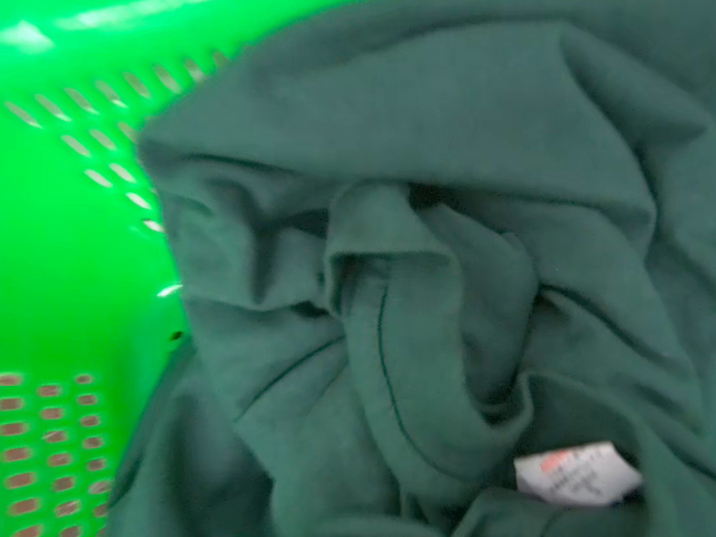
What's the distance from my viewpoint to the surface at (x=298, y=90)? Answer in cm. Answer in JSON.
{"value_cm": 10.9}
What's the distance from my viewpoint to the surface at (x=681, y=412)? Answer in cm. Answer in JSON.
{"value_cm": 8.6}
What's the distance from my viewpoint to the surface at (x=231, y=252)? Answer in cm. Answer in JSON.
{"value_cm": 11.7}
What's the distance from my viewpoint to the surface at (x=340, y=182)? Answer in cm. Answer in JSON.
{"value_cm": 11.5}
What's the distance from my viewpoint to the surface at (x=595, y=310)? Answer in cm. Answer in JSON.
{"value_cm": 9.7}
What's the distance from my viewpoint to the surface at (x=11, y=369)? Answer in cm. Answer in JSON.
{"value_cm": 15.2}
